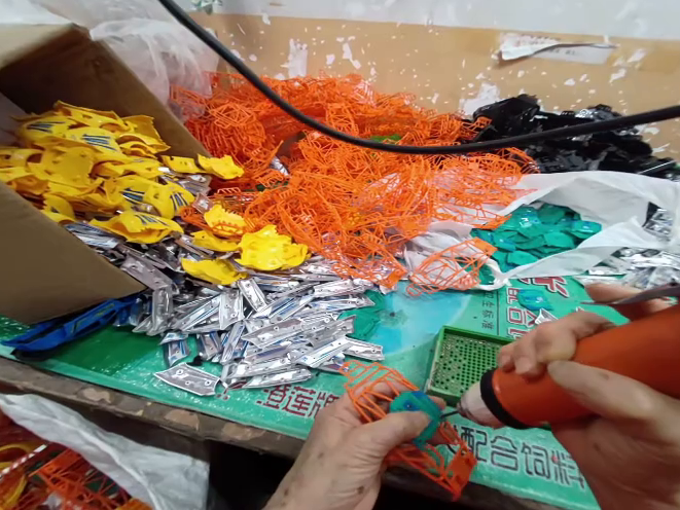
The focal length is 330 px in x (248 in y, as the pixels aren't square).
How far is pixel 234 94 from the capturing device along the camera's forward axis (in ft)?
2.145

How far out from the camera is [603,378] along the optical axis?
0.409ft

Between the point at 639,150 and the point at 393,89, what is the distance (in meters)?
0.560

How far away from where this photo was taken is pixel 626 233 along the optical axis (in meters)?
0.417

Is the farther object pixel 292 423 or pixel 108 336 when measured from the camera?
pixel 108 336

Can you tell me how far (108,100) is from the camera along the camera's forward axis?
47.1 cm

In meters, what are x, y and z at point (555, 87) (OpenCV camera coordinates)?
(0.471, -0.485, 0.660)

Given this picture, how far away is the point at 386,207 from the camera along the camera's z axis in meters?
0.467

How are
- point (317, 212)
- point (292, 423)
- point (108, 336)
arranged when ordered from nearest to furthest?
point (292, 423) → point (108, 336) → point (317, 212)

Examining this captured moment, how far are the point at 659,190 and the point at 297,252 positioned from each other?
498mm

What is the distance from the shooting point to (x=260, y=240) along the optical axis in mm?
424

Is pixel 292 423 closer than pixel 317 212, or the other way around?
pixel 292 423

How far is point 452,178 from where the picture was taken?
1.686 feet

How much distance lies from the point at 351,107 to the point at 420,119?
0.495ft

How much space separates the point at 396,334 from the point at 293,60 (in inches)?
34.31

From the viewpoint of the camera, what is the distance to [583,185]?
469 mm

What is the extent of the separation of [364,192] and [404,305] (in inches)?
9.32

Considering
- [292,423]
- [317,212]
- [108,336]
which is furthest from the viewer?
[317,212]

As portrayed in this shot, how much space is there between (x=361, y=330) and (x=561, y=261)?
307mm

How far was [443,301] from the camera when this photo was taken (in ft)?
1.343

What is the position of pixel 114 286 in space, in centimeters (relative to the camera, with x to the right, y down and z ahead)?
(-23.5, 4.4, 37.0)

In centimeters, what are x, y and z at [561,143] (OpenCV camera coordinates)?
(45.4, -30.4, 62.1)
